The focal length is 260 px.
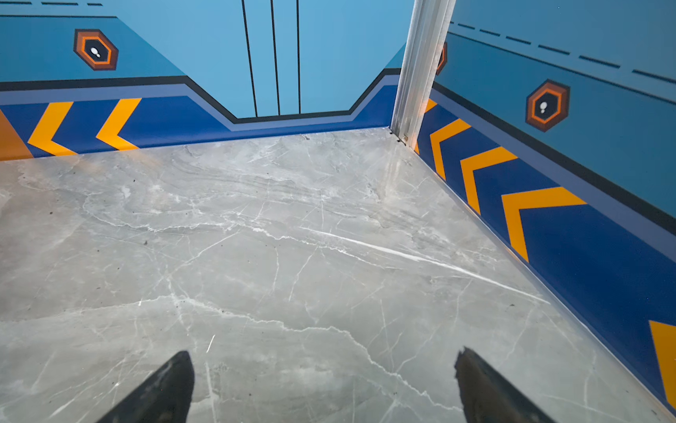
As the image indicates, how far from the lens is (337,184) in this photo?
338 millimetres

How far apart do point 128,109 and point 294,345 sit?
0.395m

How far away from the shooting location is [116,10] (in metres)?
0.306

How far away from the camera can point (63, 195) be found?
0.283 metres

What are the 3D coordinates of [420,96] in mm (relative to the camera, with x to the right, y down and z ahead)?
(140, -184, 461)

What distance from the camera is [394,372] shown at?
0.605 feet

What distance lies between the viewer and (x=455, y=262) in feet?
0.856

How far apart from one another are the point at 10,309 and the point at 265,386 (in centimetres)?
20.7

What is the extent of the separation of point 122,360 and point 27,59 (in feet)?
1.241

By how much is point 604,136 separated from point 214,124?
1.546ft

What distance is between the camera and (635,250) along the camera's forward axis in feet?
0.778

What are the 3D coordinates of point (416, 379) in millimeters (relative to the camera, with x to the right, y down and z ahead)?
(53, 107, 183)

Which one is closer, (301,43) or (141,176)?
(141,176)

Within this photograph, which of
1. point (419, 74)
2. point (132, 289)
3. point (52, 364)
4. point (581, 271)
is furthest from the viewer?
point (419, 74)

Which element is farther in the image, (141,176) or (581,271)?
(141,176)

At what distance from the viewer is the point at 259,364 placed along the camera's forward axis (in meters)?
0.180

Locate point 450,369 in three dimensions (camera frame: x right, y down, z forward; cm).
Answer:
(7.8, 10.4, 19.0)

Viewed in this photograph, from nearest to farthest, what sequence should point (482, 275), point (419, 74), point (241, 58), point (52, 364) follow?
point (52, 364), point (482, 275), point (241, 58), point (419, 74)

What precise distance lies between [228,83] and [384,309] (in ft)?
1.203

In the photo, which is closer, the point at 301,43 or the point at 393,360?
the point at 393,360

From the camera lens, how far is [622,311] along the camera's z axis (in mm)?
252

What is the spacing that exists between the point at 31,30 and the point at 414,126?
0.538 meters

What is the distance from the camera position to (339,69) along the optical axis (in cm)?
43.0
